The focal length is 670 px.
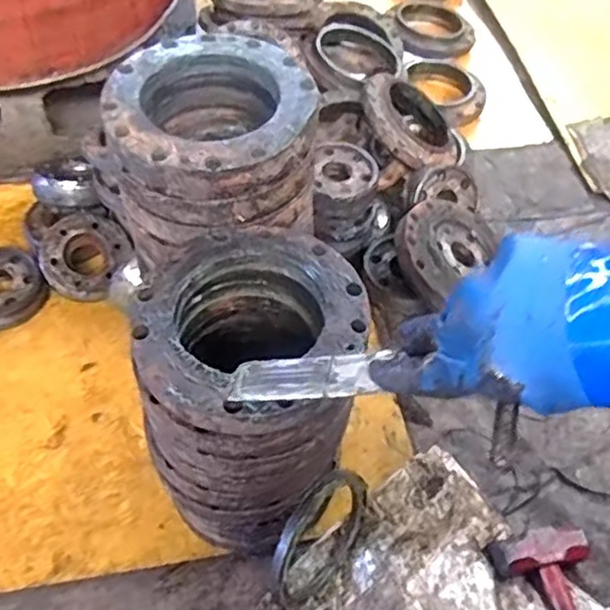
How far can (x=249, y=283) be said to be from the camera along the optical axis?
639 millimetres

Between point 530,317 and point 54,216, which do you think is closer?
point 530,317

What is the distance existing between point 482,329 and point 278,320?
0.347 m

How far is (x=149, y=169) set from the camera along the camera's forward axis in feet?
1.929

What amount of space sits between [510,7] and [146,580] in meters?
1.440

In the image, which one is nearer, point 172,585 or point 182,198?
point 182,198

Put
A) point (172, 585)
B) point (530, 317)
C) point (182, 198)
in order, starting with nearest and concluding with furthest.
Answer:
point (530, 317), point (182, 198), point (172, 585)

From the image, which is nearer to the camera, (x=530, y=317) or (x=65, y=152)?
(x=530, y=317)

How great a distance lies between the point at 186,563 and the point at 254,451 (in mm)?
300

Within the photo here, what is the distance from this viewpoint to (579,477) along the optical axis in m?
0.840

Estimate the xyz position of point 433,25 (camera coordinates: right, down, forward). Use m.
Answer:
(0.282, -0.615, 1.471)

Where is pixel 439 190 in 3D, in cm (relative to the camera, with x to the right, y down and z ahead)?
(20.8, -17.8, 103.7)

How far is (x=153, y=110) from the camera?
0.675 m

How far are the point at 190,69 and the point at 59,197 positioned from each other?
0.418m

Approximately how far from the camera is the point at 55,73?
0.970 meters

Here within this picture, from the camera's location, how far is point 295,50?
1113mm

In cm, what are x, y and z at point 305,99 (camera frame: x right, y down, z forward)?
(0.0, -19.2, 62.6)

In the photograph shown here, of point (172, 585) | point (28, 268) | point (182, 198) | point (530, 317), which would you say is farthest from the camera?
point (28, 268)

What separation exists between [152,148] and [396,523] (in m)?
0.496

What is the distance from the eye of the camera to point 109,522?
2.623 ft

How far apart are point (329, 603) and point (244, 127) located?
53.8 centimetres

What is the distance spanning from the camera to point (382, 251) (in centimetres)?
101.0

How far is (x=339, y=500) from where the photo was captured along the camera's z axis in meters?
0.822
